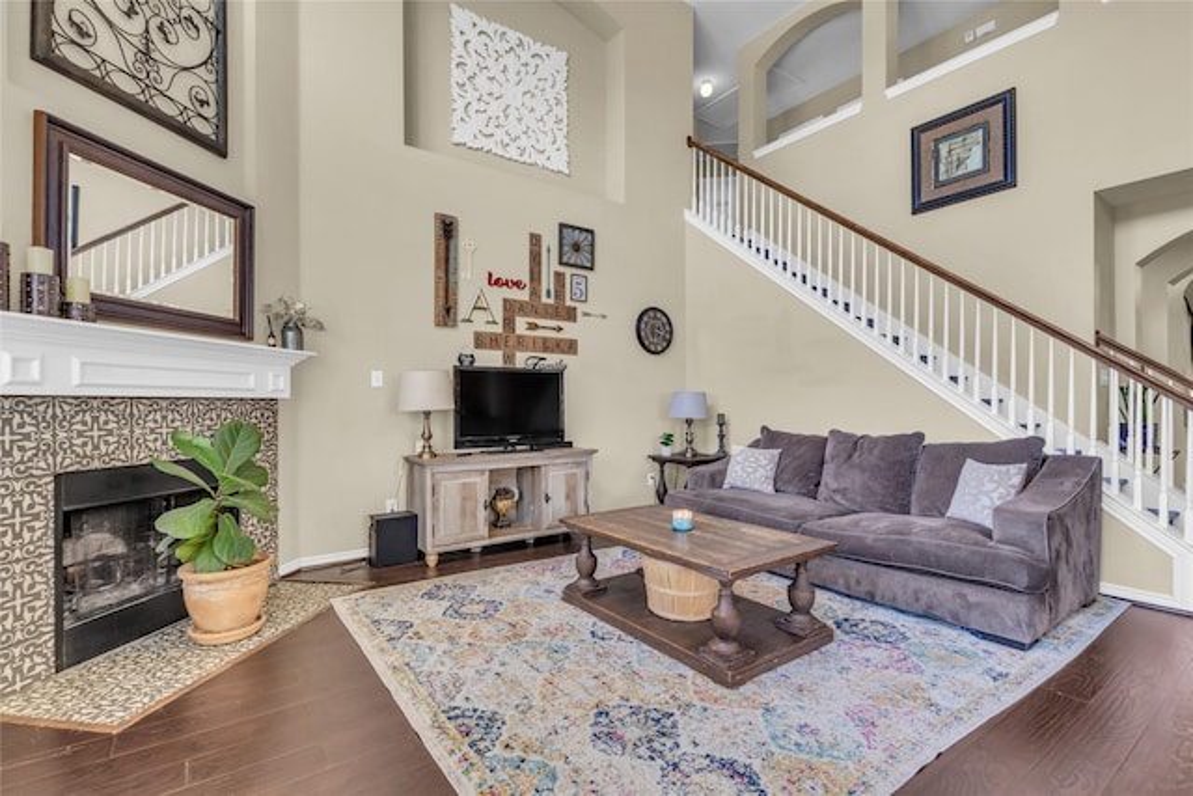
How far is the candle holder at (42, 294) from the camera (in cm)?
213.5
